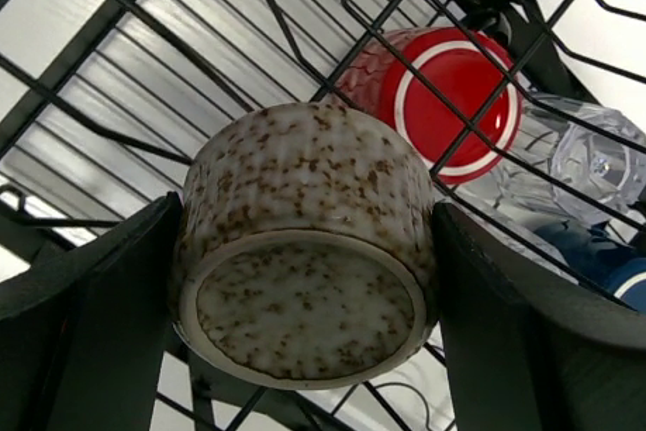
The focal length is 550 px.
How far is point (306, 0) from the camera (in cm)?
34.7
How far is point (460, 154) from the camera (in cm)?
28.7
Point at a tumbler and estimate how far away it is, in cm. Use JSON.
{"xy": [579, 157], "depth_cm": 30.7}
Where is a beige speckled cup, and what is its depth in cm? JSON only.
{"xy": [306, 255], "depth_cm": 11.7}
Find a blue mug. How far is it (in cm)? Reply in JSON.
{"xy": [624, 269], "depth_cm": 33.5}
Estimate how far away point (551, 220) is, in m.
0.411
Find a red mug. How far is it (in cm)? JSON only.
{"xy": [458, 76], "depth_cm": 28.3}
